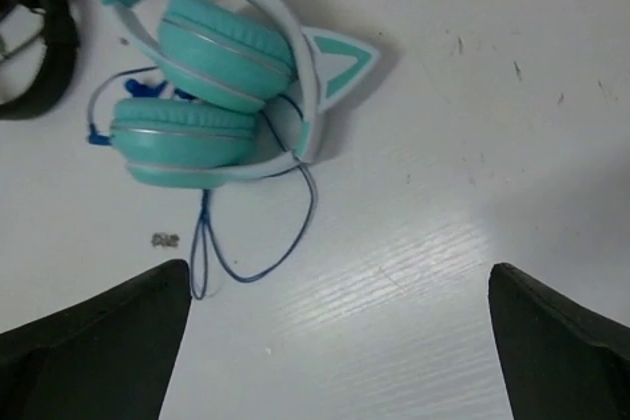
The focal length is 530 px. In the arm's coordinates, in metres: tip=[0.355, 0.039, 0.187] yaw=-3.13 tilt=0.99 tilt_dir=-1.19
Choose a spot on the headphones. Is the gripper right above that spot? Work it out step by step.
Headphones: at (231, 63)
Where the gripper would land: (489, 248)
Gap right in the picture ~ -0.126 m
Gap up in the picture ~ 0.103 m
Picture right, in the arm's axes = (cos(yaw), sin(yaw)) = (cos(-3.13), sin(-3.13)) = (-1.000, -0.012)
Picture up, in the arm's axes = (-sin(yaw), cos(yaw)) = (0.012, -1.000)
Move = gap right * picture right + gap up * picture up = -0.126 * (-1.000, -0.012) + 0.103 * (0.012, -1.000) = (0.127, -0.101) m
New position = tip + move = (0.355, 0.039) + (0.127, -0.101) = (0.482, -0.062) m
Length of the move = sqrt(0.127**2 + (-0.101)**2) = 0.162 m
Lined up (within 0.02 m)? 0.162 >= 0.02, so no
